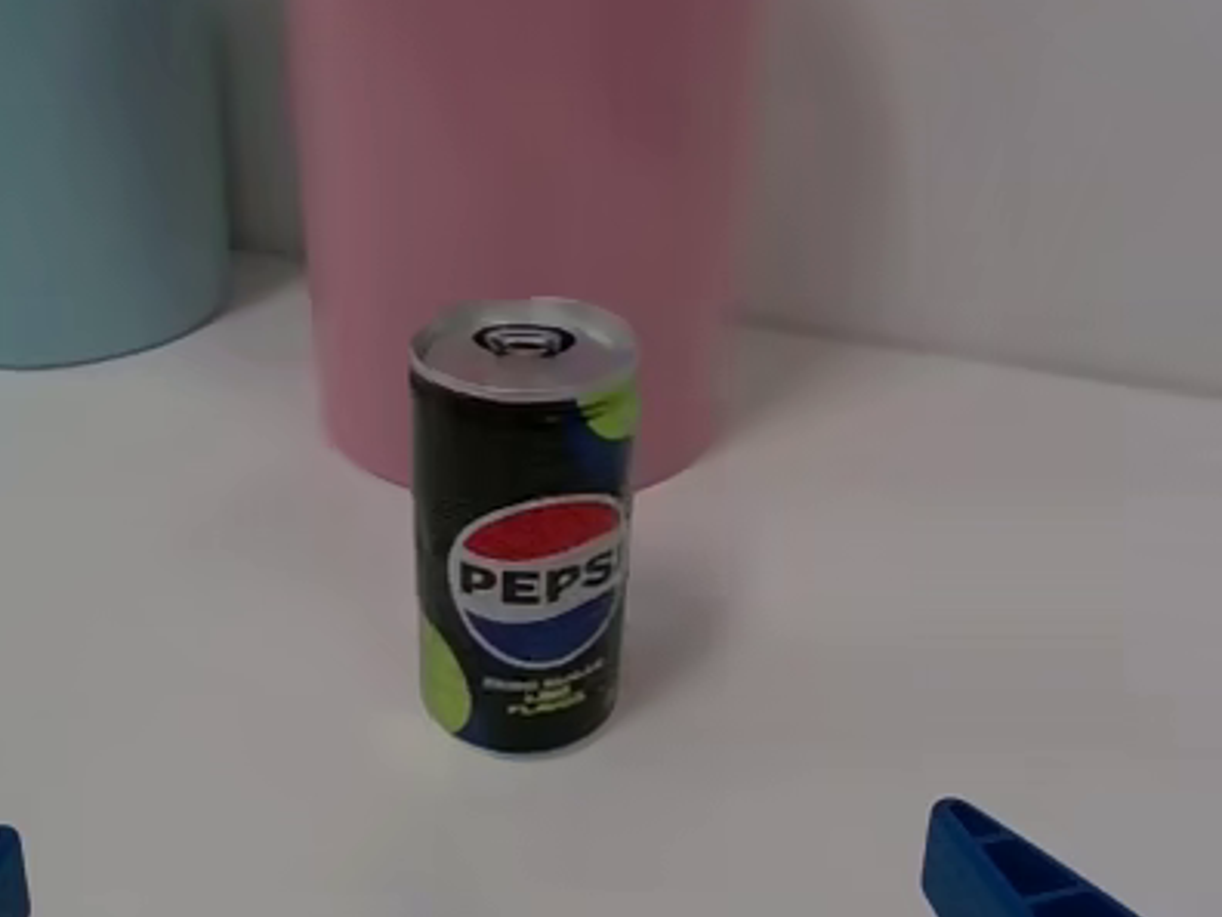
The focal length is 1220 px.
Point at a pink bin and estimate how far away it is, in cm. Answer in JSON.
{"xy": [532, 66], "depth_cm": 33.3}
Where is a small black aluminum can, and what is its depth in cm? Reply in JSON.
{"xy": [526, 529], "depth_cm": 26.8}
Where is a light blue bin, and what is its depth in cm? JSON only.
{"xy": [13, 35], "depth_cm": 43.0}
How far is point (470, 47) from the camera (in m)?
0.331
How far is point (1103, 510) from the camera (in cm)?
39.9
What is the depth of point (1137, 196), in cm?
44.4
